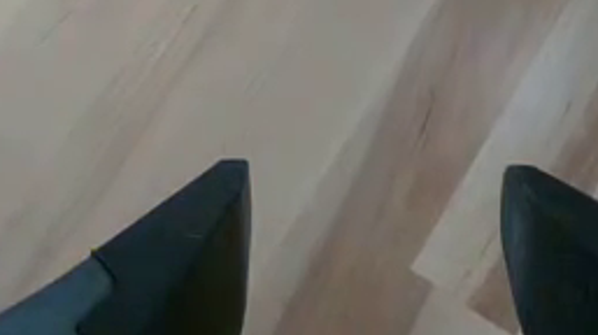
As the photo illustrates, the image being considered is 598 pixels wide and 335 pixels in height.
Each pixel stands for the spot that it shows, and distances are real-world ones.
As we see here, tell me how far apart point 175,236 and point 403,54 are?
22.0cm

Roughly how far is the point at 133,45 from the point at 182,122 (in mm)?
36

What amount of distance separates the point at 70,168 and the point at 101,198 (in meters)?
0.016

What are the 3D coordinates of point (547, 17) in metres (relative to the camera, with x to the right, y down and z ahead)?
(0.098, -0.059, 0.291)

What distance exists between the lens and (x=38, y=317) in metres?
0.065

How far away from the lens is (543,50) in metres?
0.289

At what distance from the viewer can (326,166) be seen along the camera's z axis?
0.929 ft

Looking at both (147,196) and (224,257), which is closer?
(224,257)

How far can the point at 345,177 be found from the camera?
0.926 feet

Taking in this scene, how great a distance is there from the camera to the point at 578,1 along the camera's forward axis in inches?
11.47

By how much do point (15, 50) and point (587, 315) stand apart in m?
0.258

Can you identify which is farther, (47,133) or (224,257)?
(47,133)

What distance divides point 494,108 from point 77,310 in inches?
9.49

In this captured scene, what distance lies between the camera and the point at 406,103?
28.6 centimetres

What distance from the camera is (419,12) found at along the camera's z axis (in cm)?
29.1

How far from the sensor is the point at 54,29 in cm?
29.0

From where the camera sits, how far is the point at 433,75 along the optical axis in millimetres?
287

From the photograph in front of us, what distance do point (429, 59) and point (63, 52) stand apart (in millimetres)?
141

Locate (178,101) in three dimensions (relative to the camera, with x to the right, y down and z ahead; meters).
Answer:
(-0.046, -0.026, 0.287)

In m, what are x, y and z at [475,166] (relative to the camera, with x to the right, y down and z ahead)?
(0.066, -0.001, 0.283)
